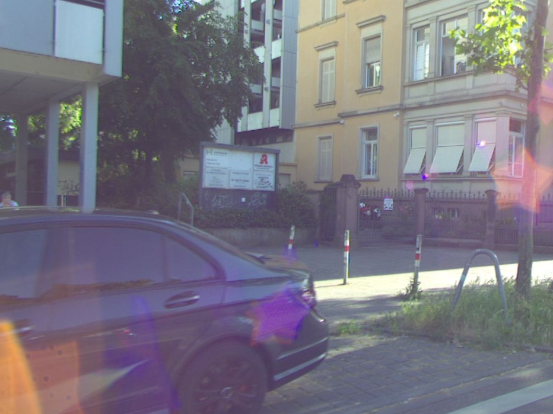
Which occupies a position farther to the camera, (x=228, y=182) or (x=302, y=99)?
(x=302, y=99)

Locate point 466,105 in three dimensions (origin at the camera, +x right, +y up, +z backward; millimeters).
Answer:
(7135, 3670, -21365)

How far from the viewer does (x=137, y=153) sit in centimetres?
2468

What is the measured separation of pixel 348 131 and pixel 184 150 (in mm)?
7342

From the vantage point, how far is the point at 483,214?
20528 mm

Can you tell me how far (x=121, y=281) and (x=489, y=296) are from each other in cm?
508

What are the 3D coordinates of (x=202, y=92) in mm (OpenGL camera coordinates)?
(-2890, 4412, -24269)

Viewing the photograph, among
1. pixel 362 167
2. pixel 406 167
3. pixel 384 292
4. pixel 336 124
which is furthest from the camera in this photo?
pixel 336 124

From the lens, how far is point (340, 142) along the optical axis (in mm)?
29344

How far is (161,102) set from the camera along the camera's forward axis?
20721 mm

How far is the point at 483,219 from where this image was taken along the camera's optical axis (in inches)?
796

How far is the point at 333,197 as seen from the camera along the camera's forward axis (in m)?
17.9

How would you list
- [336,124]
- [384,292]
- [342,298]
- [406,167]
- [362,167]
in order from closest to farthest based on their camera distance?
1. [342,298]
2. [384,292]
3. [406,167]
4. [362,167]
5. [336,124]

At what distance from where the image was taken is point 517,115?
67.9 ft

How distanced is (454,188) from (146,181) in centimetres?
1236

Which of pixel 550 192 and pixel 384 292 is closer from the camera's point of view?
pixel 384 292

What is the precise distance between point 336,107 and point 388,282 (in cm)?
2017

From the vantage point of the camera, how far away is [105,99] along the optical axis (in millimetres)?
24170

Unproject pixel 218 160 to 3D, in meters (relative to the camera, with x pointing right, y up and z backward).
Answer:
(-1.58, 1.24, -16.79)

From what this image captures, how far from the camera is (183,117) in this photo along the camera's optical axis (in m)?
21.4

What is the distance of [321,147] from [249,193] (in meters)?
14.1

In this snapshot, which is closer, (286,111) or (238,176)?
(238,176)

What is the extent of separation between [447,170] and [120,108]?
41.1 feet
